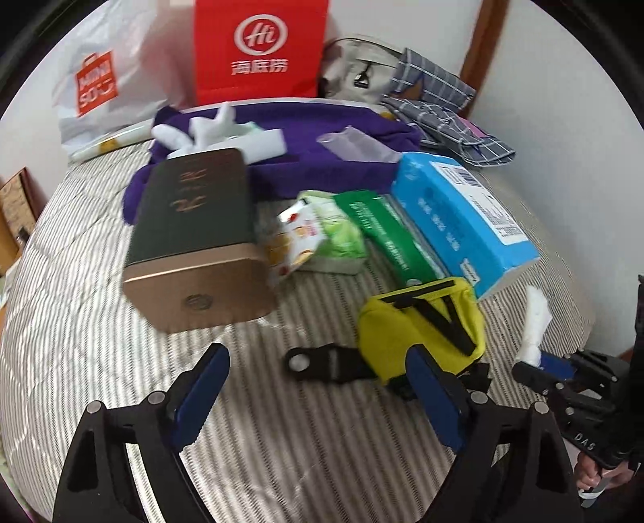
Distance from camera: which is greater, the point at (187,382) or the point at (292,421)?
The point at (292,421).
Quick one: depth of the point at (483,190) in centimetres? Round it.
Approx. 21 centimeters.
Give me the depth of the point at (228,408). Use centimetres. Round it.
Approx. 13 centimeters.
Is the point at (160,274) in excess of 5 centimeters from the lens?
Yes.
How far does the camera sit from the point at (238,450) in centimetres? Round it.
Approx. 11 centimeters.
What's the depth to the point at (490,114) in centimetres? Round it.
Approx. 47 centimeters.
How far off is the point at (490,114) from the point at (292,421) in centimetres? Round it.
Approx. 85 centimeters.
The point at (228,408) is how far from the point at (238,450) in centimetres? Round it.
Approx. 3 centimeters.
